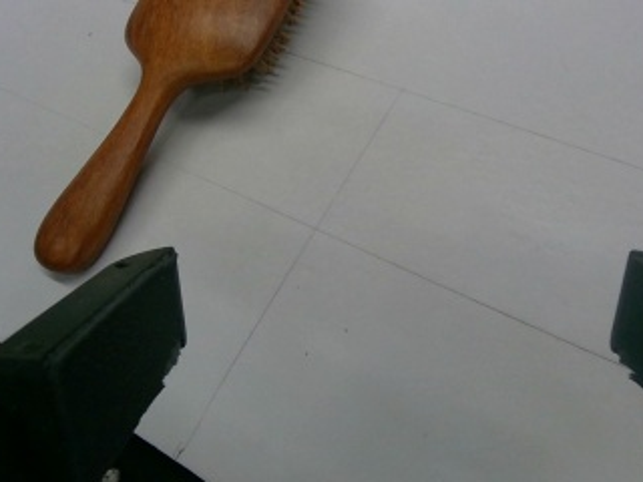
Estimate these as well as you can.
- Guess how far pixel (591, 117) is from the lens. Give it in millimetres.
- 208 mm
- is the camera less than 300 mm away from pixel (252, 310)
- Yep
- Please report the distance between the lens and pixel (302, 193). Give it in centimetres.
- 21.4 cm
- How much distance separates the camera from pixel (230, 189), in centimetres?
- 22.1 cm
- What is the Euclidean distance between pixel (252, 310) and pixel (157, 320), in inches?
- 4.3 in
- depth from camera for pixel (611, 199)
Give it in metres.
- 0.188 m
